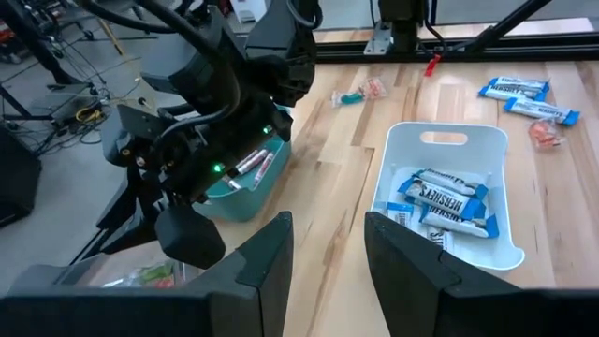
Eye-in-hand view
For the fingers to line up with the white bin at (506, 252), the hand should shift 0.189 metres to the right.
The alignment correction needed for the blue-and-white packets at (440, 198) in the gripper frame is 0.162 metres to the right and 0.106 metres down.
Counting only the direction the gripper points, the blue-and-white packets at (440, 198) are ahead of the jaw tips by 0.247 metres.
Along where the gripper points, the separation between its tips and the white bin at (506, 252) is 0.153 metres.
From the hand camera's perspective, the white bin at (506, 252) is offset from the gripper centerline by 0.119 metres down.
